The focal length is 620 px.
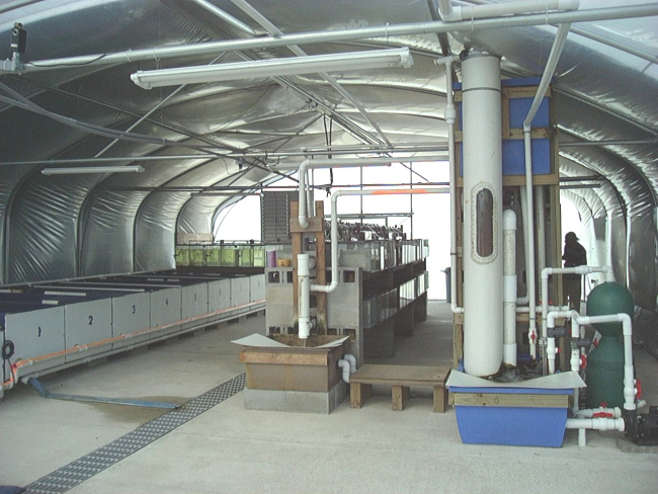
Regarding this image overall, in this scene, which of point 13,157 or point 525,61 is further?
point 13,157

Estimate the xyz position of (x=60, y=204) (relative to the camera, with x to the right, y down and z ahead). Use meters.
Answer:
(-5.39, -0.84, 12.48)

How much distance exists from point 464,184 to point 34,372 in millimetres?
5231

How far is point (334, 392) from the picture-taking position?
643 cm

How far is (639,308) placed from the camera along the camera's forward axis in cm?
985

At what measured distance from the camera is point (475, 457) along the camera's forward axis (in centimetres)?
498

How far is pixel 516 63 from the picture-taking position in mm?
6180

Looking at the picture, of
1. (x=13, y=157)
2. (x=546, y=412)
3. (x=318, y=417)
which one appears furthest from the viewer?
(x=13, y=157)

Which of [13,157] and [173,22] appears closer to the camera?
[173,22]

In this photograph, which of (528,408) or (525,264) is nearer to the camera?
(528,408)

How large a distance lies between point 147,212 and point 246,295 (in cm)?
421

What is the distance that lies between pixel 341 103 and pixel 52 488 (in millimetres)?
7385

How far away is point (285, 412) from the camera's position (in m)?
6.28

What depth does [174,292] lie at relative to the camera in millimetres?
10195

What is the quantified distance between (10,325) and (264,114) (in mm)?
5847

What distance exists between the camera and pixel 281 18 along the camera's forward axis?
6.31 metres

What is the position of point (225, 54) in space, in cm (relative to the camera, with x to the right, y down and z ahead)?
(-126, -233, 753)

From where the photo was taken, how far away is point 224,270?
51.3 ft

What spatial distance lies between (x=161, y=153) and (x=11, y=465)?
385 inches

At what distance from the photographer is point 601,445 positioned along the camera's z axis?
515 centimetres

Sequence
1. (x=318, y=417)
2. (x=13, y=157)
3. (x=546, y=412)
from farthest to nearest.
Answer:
(x=13, y=157)
(x=318, y=417)
(x=546, y=412)

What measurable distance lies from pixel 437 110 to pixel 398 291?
3.22 metres

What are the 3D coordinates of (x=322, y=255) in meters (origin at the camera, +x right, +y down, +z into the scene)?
(-0.08, 0.10, 7.18)
